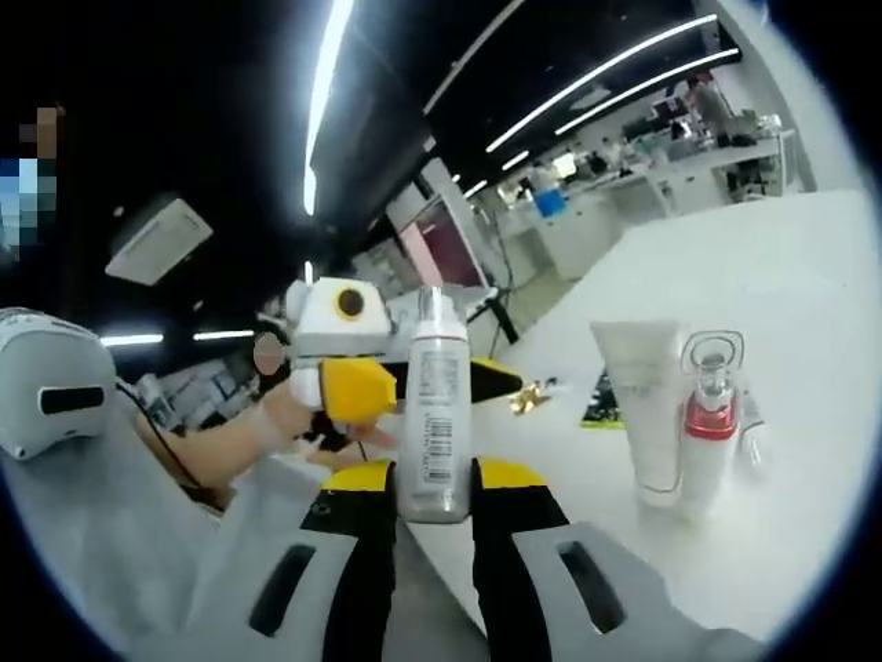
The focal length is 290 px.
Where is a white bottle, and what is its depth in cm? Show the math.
Location: (437, 414)
Edges: (405, 403), (471, 407)
Apparent span = sqrt((471 - 405)^2 + (407 - 403)^2) = 66 px
Actual span ≈ 2.7 cm
Distance from the camera = focal length * actual span / apparent span = 290 * 2.7 / 66 = 11.9 cm
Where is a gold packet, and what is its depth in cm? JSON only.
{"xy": [531, 397], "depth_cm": 44.4}
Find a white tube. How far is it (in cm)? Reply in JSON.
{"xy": [641, 407], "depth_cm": 14.7}
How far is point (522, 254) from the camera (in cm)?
349.7
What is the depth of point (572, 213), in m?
2.291
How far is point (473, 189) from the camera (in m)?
4.801
